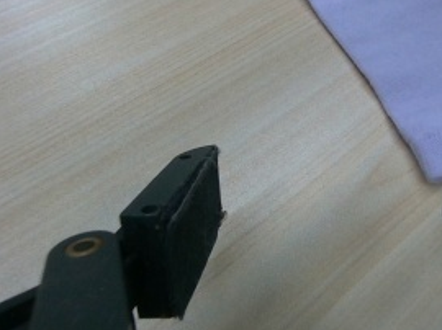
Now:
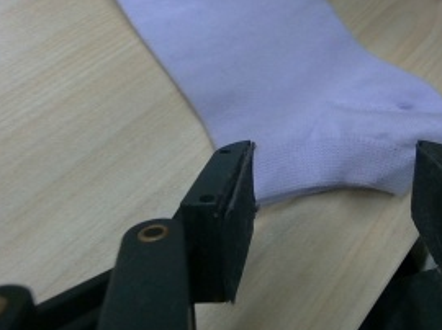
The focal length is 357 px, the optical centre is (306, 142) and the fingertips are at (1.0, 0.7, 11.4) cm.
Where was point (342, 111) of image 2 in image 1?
out of view
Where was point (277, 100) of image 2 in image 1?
out of view
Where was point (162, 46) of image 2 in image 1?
[340, 28]
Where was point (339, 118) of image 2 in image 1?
out of view
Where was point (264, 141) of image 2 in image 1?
out of view
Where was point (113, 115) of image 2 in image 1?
[300, 85]
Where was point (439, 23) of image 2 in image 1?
out of view
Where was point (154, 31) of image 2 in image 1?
[332, 14]
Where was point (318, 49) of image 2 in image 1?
out of view
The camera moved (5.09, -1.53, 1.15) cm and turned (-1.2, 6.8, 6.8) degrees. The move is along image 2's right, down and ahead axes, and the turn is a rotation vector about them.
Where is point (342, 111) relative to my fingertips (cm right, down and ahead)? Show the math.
Same point in image 1: out of view, so can't triangulate
Depth ≈ 13.9 cm
Right of the camera = (x − centre x) × depth ÷ focal length = (342 − 306) × 13.9 ÷ 357 = 1.4 cm
Down from the camera = (y − centre y) × depth ÷ focal length = (111 − 142) × 13.9 ÷ 357 = -1.2 cm
From the fingertips = (right, down, depth) − fingertips = (1.4, -1.2, 13.9) − (1.0, 0.7, 11.4) = (0.4, -1.9, 2.5) cm
Between the fingers? no
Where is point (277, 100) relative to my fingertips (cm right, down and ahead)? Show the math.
Same point in image 1: out of view, so can't triangulate
Depth ≈ 14.3 cm
Right of the camera = (x − centre x) × depth ÷ focal length = (277 − 306) × 14.3 ÷ 357 = -1.2 cm
Down from the camera = (y − centre y) × depth ÷ focal length = (100 − 142) × 14.3 ÷ 357 = -1.7 cm
From the fingertips = (right, down, depth) − fingertips = (-1.2, -1.7, 14.3) − (1.0, 0.7, 11.4) = (-2.2, -2.4, 2.9) cm
Between the fingers? no
